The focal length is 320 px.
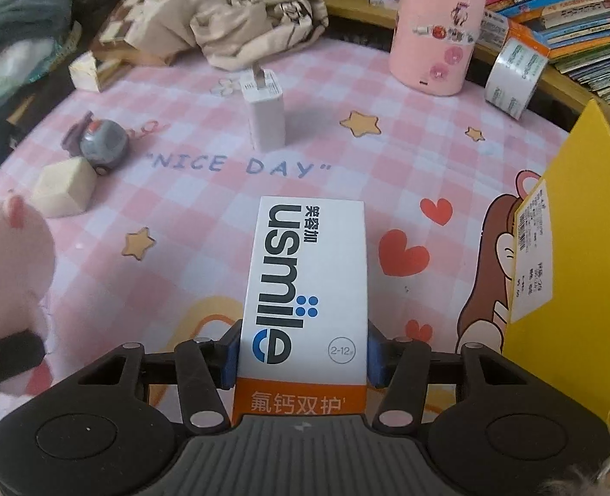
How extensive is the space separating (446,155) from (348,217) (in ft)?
0.521

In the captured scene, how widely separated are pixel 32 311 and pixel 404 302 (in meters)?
0.199

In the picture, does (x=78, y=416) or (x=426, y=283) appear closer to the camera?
(x=78, y=416)

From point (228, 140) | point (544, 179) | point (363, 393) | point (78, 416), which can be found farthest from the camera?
point (228, 140)

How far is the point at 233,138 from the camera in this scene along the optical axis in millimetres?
255

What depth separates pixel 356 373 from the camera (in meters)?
0.110

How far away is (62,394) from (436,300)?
0.190m

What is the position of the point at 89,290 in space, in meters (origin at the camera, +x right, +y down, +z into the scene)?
(-0.151, 0.030, 0.189)

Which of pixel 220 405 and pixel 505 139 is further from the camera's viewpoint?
pixel 505 139

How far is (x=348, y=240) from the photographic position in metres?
0.135

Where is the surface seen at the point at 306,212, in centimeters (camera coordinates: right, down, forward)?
(0.1, -1.6, 14.1)

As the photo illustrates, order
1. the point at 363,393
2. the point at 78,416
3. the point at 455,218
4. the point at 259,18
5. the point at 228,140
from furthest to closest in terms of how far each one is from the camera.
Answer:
the point at 259,18 > the point at 228,140 > the point at 455,218 > the point at 363,393 > the point at 78,416

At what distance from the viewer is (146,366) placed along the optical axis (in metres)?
0.081

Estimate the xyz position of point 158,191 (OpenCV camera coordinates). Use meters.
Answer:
(-0.113, -0.044, 0.230)

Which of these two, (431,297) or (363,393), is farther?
(431,297)

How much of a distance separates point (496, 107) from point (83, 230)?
0.420 meters

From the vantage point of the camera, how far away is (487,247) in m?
0.202

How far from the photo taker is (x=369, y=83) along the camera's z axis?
296 mm

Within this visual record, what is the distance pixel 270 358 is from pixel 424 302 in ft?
0.365

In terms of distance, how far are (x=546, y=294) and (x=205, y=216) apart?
22.0cm

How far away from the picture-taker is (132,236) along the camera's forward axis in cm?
21.0

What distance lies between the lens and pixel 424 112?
27.4 centimetres

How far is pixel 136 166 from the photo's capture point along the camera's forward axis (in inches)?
9.63
